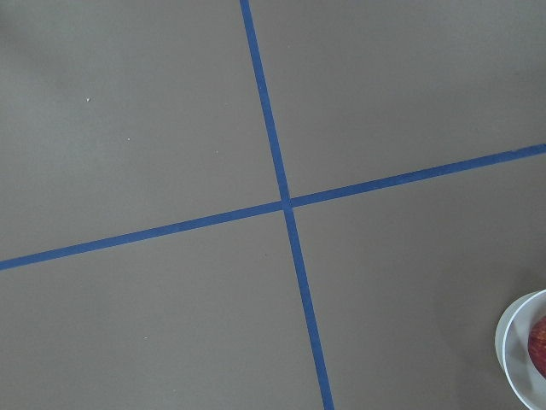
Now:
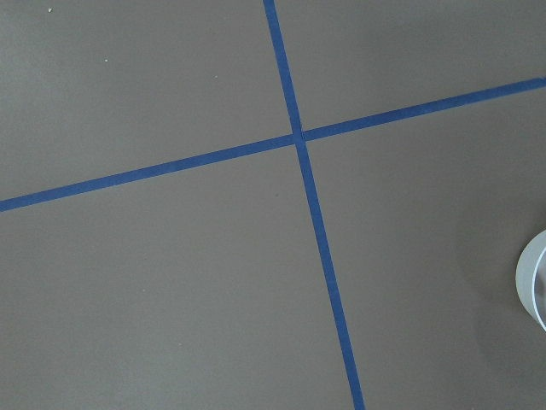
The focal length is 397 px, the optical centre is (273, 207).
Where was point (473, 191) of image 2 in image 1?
[450, 256]
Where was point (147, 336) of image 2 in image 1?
[146, 380]
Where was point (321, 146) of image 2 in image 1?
[307, 212]
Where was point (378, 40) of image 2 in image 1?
[357, 120]
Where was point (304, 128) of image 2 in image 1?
[291, 195]
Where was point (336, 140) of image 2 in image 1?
[320, 207]
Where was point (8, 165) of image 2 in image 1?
[45, 224]
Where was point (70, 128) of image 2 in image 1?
[96, 194]
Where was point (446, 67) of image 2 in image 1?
[420, 142]
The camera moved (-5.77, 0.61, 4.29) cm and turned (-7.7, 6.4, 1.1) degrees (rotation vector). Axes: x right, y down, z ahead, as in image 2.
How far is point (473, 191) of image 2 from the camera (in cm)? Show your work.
Same point in image 1: (450, 256)
Lens distortion: small
Without the rotation = (450, 256) rotated by (7.7, -6.4, -1.1) degrees = (398, 199)
Disparity in x = 398 − 473 = -75 px
Pixels from centre = 398 − 273 = 125 px
Depth = (focal length × move right − pixels from centre × move ahead) ÷ disparity = (397 × (-5.77) − 125 × 4.29) ÷ (-75) = (-2290.69 − 536.25) ÷ (-75) = -2826.94 ÷ (-75) = 37.7 cm
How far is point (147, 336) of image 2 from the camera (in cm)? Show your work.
Same point in image 1: (146, 380)
Lens distortion: small
Without the rotation = (146, 380) rotated by (7.7, -6.4, -1.1) degrees = (106, 328)
Disparity in x = 106 − 147 = -41 px
Pixels from centre = 106 − 273 = -167 px
Depth = (focal length × move right − pixels from centre × move ahead) ÷ disparity = (397 × (-5.77) − (-167) × 4.29) ÷ (-41) = (-2290.69 − (-716.43)) ÷ (-41) = -1574.26 ÷ (-41) = 38.4 cm
